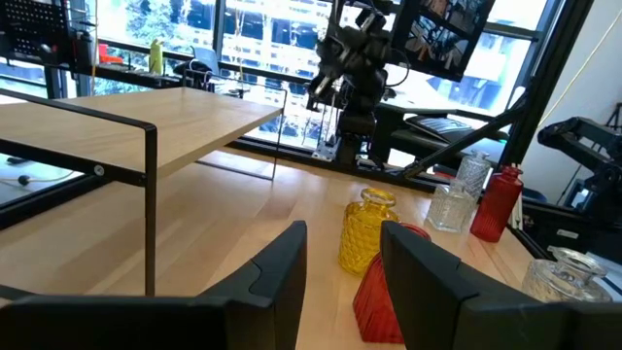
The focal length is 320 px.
Tell me which way, left or right, the TCP should go for the yellow vase.
right

What's the along-axis gap between the gripper tips and the yellow vase? Answer in centimetres.
23.8 centimeters

